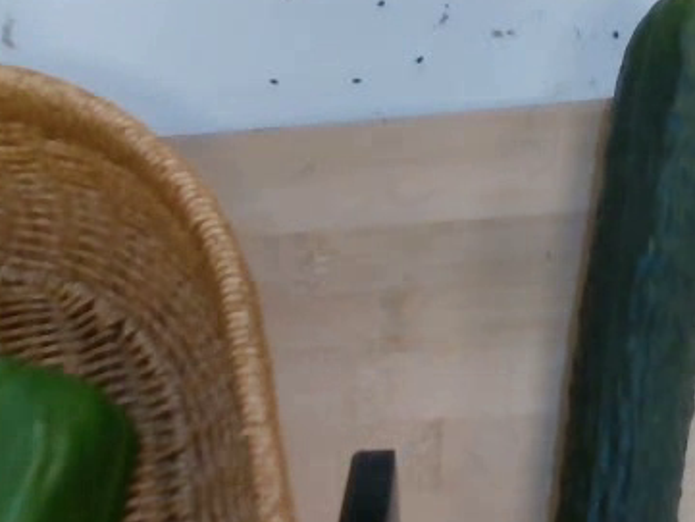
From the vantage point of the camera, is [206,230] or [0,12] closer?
[206,230]

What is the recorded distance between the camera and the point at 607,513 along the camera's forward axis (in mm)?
322

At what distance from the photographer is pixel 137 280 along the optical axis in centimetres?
41.4

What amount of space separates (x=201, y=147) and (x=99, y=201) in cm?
5.0

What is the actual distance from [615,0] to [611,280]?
0.154 metres

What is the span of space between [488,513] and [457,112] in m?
0.150

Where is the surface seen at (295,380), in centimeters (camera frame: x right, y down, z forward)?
(-1.8, 4.1, 40.0)

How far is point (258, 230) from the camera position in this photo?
42.8 cm

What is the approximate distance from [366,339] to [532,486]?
77 millimetres

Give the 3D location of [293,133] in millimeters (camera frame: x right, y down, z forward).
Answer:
(-20, -48, 442)

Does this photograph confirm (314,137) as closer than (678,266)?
No

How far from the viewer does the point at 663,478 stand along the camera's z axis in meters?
0.329

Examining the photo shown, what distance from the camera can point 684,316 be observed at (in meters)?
0.342

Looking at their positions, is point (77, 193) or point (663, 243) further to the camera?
point (77, 193)

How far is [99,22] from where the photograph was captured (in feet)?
1.678

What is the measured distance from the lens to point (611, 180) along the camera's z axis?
369mm

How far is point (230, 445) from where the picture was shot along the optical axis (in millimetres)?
379

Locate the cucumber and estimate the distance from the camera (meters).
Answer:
[647,341], 0.338 meters
